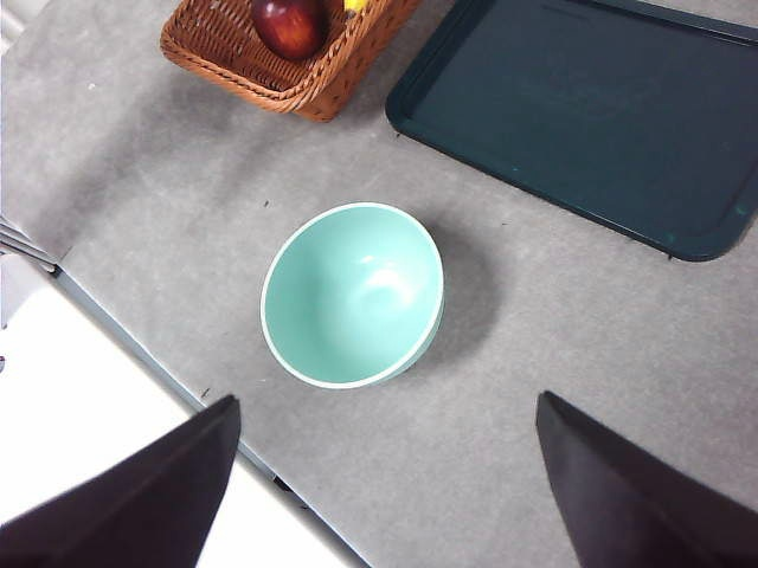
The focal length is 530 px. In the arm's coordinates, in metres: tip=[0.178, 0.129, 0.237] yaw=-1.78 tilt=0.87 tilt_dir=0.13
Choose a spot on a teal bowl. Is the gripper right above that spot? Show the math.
Teal bowl: pixel (351, 298)
Spot straight below the gripper: (523, 486)
Error right in the image ≈ -0.105 m
Error up in the image ≈ 0.123 m
Image right, in the arm's axes = (cos(yaw), sin(yaw)) = (cos(-1.78), sin(-1.78)) = (-0.208, -0.978)
Image up, in the arm's axes = (-sin(yaw), cos(yaw)) = (0.978, -0.208)
Move = error right × image right + error up × image up = -0.105 × (-0.208, -0.978) + 0.123 × (0.978, -0.208) = (0.142, 0.077) m
Goal = tip + move = (0.178, 0.129) + (0.142, 0.077) = (0.320, 0.206) m
Distance to move = √(0.142² + 0.077²) = 0.162 m
Lined up (within 0.02 m)? 0.162 ≥ 0.02, so no
